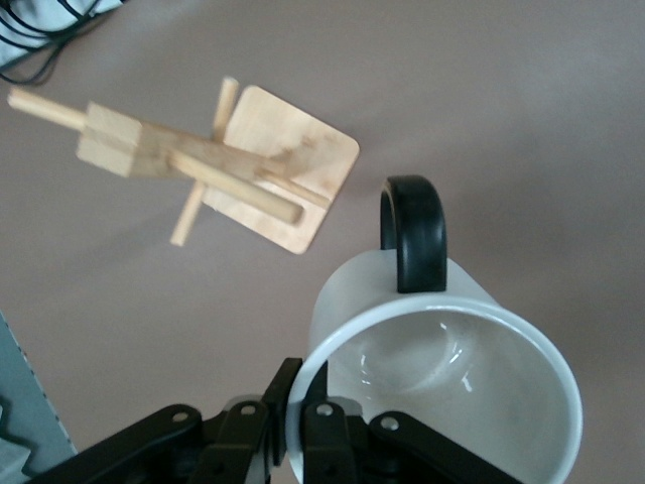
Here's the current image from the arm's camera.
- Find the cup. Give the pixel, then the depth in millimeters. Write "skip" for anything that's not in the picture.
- <443, 393>, 198 mm
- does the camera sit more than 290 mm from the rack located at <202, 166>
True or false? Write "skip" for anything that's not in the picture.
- false
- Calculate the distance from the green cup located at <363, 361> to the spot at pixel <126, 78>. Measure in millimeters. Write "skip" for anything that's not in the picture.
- skip
